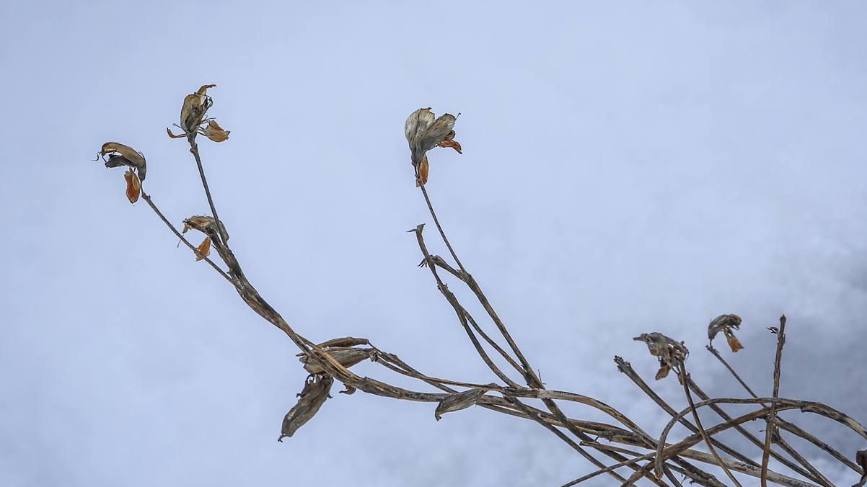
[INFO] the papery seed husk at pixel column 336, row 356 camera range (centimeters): 17.6
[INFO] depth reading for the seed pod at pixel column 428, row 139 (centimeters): 18.6
